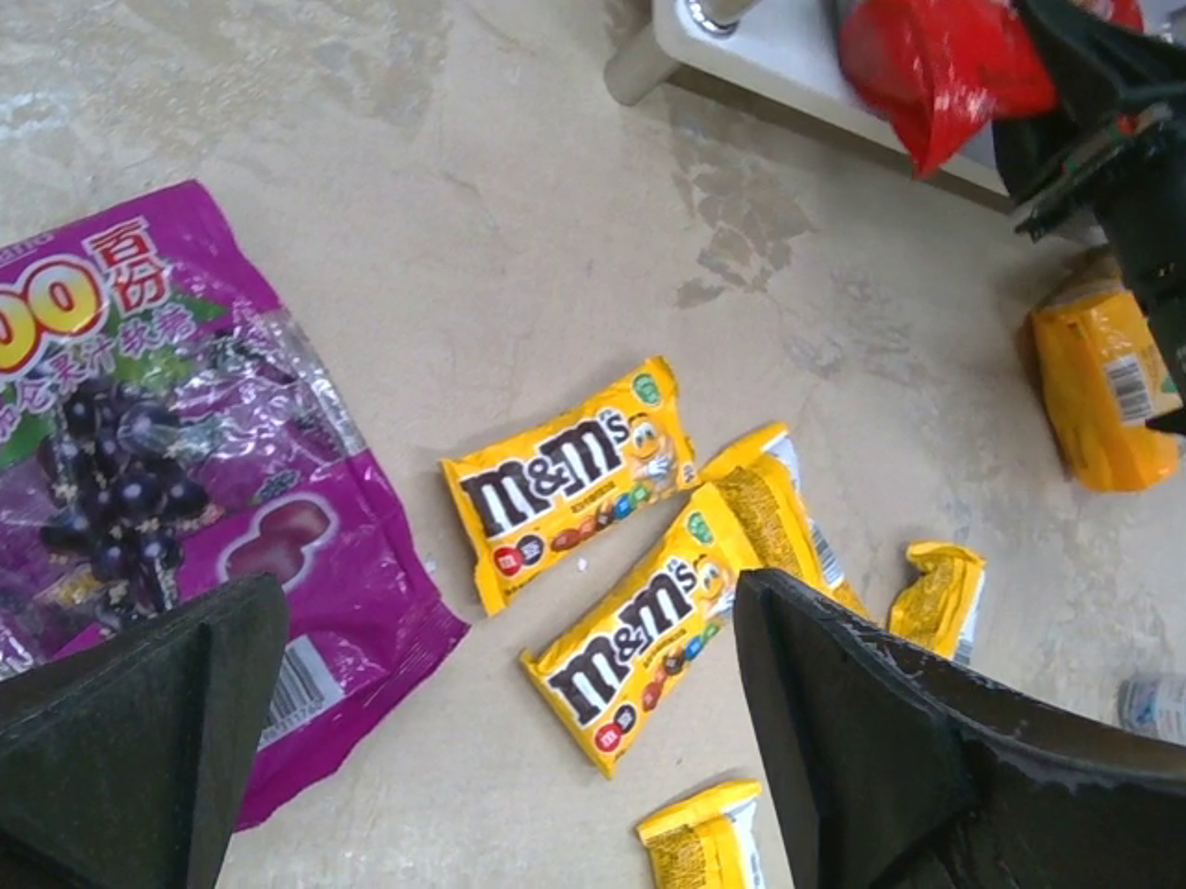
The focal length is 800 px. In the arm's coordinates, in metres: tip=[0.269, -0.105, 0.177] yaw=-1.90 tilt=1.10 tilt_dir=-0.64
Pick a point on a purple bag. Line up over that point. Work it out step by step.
Purple bag: at (58, 439)
Where the gripper would land: (344, 590)
Gap right in the image ≈ -0.077 m
Gap up in the image ≈ 0.037 m
Image right, in the arm's axes = (cos(yaw), sin(yaw)) = (cos(-1.90), sin(-1.90)) = (-0.323, -0.946)
Image up, in the arm's axes = (-sin(yaw), cos(yaw)) = (0.946, -0.323)
Move = gap right · image right + gap up · image up = -0.077 · (-0.323, -0.946) + 0.037 · (0.946, -0.323) = (0.060, 0.061) m
Goal = tip + move = (0.269, -0.105) + (0.060, 0.061) = (0.329, -0.044) m
Distance to move = √(0.060² + 0.061²) = 0.086 m
Already lined up (within 0.02 m)? 0.086 ≥ 0.02, so no
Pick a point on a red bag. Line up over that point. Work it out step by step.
Red bag: at (942, 65)
Where the gripper would land: (344, 590)
Gap right in the image ≈ 0.226 m
Gap up in the image ≈ 0.221 m
Image right, in the arm's axes = (cos(yaw), sin(yaw)) = (cos(-1.90), sin(-1.90)) = (-0.323, -0.946)
Image up, in the arm's axes = (-sin(yaw), cos(yaw)) = (0.946, -0.323)
Move = gap right · image right + gap up · image up = 0.226 · (-0.323, -0.946) + 0.221 · (0.946, -0.323) = (0.136, -0.285) m
Goal = tip + move = (0.269, -0.105) + (0.136, -0.285) = (0.405, -0.390) m
Distance to move = √(0.136² + (-0.285)²) = 0.316 m
Already lined up (within 0.02 m)? 0.316 ≥ 0.02, so no
